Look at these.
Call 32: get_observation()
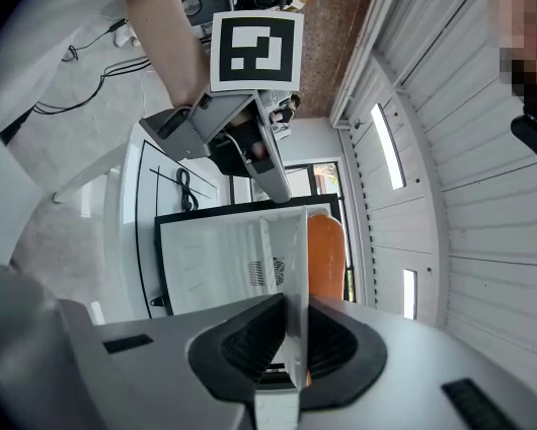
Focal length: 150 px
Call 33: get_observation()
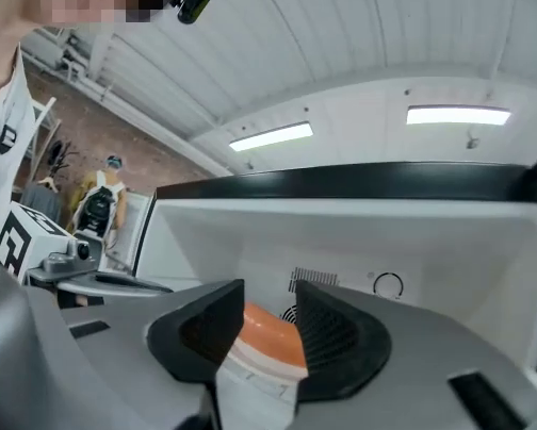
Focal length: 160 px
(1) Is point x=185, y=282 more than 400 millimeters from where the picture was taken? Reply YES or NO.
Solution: NO
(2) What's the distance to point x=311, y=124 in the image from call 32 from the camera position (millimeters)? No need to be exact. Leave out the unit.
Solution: 3364
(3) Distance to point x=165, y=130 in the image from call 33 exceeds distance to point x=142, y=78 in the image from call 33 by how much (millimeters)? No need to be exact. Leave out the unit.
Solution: 631
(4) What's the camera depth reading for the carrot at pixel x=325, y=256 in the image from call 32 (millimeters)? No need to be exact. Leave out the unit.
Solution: 119
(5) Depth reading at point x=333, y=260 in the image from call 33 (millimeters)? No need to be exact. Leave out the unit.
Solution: 260
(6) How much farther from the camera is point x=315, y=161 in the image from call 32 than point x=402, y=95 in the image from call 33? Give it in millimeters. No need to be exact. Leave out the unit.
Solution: 2228
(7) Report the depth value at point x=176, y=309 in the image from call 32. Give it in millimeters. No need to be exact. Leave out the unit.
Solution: 345
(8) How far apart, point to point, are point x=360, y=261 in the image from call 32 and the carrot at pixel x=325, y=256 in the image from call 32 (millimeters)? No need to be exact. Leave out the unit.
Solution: 3623
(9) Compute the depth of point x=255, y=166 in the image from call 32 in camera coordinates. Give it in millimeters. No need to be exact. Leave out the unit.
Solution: 165
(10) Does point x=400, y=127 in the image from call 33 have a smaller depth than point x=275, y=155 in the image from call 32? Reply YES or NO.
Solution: NO
